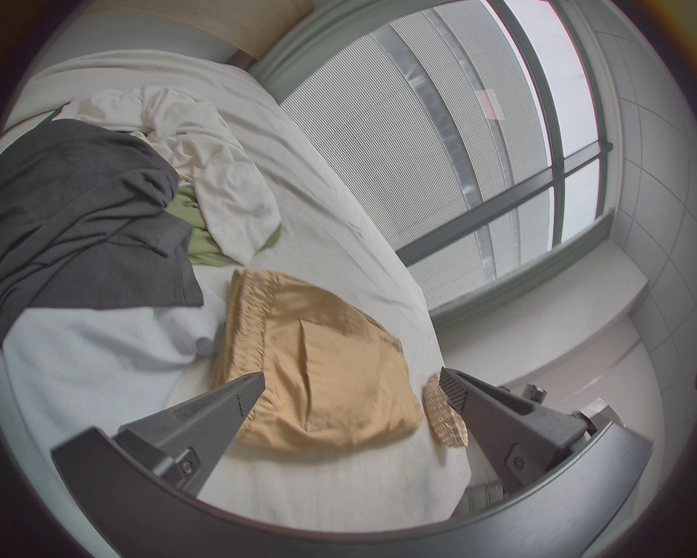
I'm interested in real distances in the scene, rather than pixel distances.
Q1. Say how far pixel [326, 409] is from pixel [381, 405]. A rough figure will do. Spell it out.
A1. Thirteen centimetres

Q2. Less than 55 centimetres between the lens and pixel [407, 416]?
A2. Yes

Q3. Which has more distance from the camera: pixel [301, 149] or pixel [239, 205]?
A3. Pixel [301, 149]

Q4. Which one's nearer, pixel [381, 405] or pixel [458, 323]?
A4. Pixel [381, 405]

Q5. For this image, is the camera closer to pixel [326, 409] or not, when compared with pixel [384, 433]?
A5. Yes

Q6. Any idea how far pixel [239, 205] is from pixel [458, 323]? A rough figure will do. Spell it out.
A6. Two hundred thirteen centimetres

